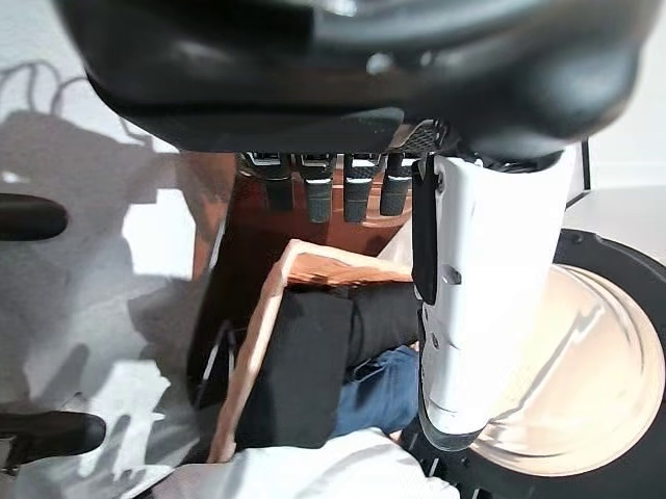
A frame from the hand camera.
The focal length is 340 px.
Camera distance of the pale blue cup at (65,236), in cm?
I can't see the pale blue cup here.

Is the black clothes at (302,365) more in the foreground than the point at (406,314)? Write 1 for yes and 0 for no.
1

